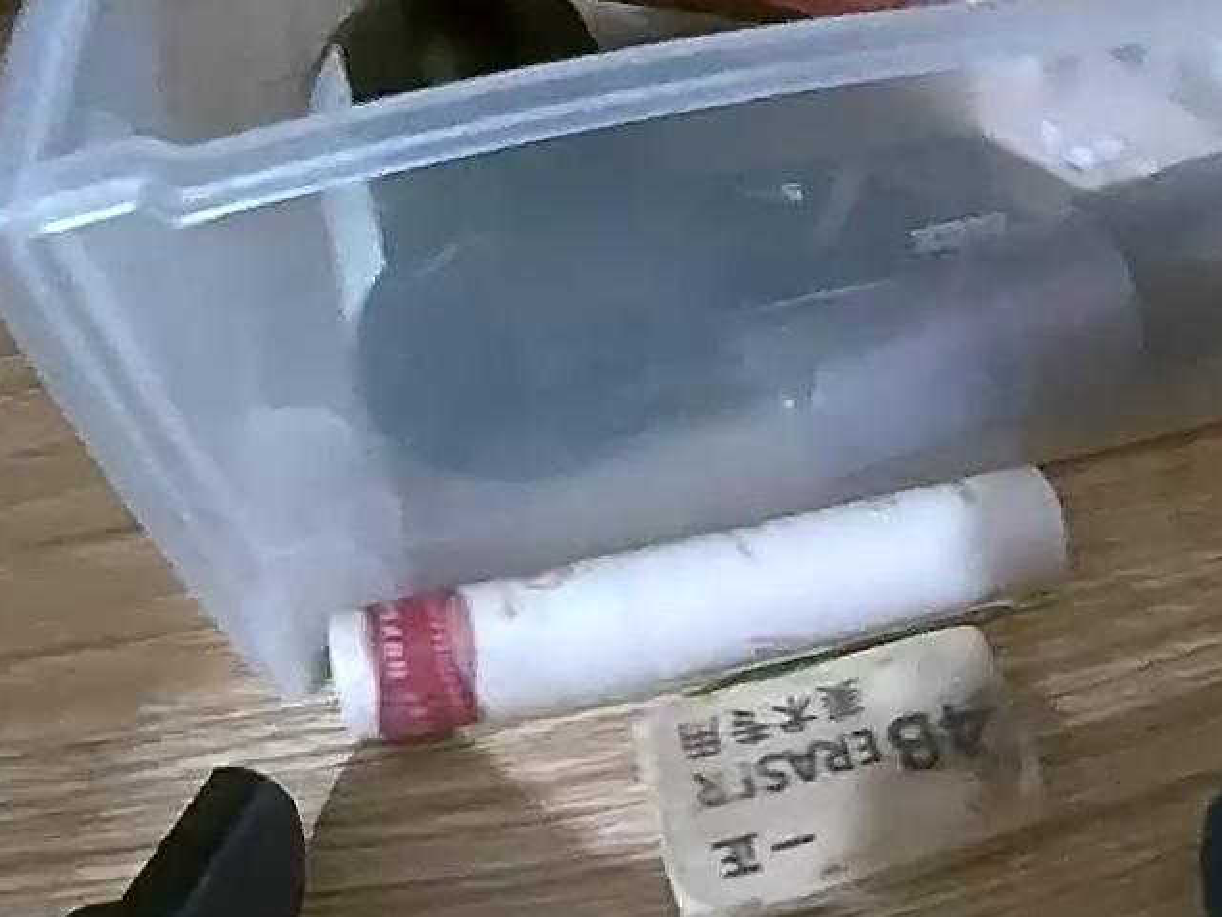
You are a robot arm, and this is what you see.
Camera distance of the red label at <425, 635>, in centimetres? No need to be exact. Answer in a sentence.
It's 12 cm away.

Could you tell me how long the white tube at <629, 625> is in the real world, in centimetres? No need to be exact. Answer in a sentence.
It's 8 cm long.

